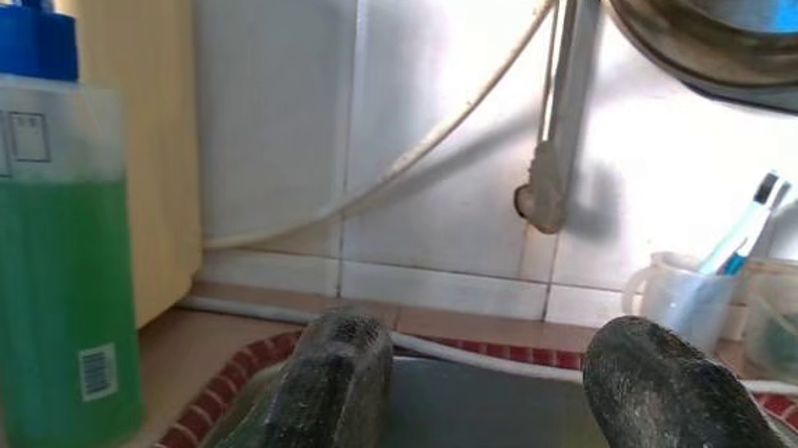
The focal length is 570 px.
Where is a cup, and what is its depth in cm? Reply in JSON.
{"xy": [684, 299], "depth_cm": 45.2}
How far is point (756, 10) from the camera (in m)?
0.381
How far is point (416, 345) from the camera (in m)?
0.437
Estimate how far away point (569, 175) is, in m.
0.482
